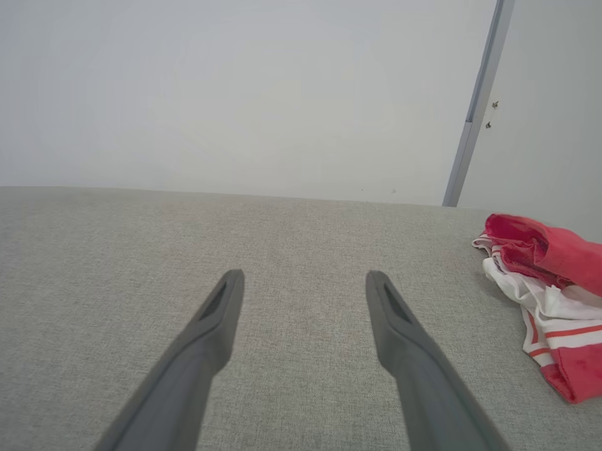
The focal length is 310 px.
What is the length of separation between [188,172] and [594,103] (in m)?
0.814

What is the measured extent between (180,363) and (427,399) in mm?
54

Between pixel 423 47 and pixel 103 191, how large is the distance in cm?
56.0

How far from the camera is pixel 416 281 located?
0.939 ft

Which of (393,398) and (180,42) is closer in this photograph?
(393,398)

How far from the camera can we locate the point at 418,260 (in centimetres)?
31.5

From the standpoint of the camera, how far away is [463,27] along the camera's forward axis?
48.8 centimetres

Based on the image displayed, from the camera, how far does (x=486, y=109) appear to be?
1.995ft

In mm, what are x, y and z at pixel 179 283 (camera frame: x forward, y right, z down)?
(275, -108, 52)

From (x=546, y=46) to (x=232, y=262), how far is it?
0.676 metres

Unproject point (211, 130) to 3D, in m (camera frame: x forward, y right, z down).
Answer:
(0.588, -0.171, -0.179)

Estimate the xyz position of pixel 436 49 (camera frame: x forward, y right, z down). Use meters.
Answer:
(0.505, 0.222, -0.289)

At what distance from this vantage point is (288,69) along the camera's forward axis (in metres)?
0.530

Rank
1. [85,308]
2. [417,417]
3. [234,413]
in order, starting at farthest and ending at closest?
[85,308] → [234,413] → [417,417]

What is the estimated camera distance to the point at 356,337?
0.763ft

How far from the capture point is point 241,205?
0.420m

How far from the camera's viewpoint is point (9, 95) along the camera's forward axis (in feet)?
1.850

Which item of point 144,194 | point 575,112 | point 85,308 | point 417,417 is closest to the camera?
point 417,417

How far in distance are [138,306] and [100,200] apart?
258 mm

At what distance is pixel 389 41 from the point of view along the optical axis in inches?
19.77

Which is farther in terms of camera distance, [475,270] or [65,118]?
[65,118]

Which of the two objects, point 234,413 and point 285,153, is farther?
point 285,153

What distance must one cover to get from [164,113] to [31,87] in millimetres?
252
